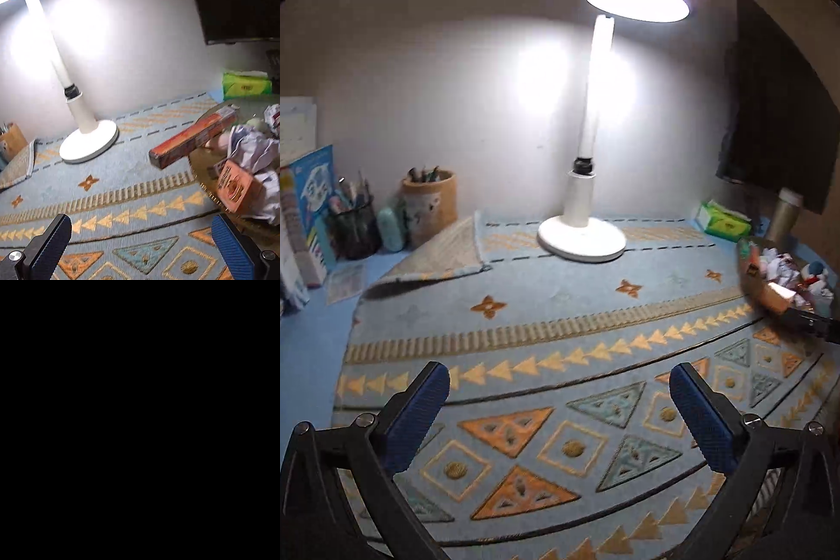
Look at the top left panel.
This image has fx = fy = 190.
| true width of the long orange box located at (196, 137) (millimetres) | 29 |
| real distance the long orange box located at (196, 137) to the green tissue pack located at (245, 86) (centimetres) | 30 |
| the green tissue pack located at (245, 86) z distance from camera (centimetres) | 39 |
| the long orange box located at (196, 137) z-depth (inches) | 9 |
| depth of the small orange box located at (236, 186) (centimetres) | 18 |
